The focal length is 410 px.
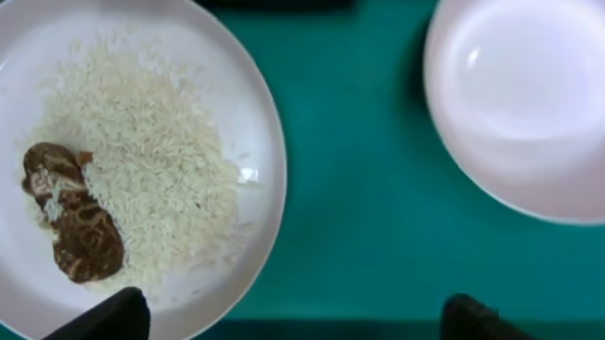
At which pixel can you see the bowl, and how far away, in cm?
[570, 71], 19.3 cm

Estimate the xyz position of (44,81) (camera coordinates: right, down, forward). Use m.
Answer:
(-0.136, -0.047, 0.213)

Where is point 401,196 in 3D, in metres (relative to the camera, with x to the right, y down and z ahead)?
(0.050, 0.013, 0.208)

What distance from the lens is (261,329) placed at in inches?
8.40

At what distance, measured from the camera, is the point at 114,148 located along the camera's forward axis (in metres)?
0.21

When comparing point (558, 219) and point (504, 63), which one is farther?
point (504, 63)

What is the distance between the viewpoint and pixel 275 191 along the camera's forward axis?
201 mm

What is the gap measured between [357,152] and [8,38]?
0.615 feet

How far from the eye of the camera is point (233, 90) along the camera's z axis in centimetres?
20.5

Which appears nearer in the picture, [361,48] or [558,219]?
[558,219]

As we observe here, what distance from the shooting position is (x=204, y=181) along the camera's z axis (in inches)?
8.19

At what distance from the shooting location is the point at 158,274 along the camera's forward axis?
0.21m

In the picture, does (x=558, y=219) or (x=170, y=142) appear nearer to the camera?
(x=558, y=219)

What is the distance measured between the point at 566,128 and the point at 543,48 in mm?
39

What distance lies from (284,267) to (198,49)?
11.9 centimetres

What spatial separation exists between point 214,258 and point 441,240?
0.11 m

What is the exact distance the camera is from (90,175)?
0.664ft

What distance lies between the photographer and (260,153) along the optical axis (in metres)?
0.20
